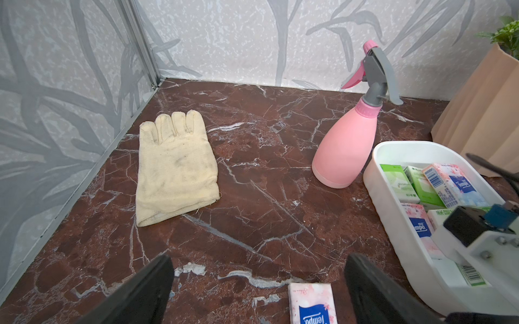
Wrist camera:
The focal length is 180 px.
To blur out the beige glove for privacy, which half of the image should I blur, right or left? -> left
To line the beige glove up vertically with the pink packet at (x=415, y=211) in the picture, must the beige glove slide to the right? -> yes
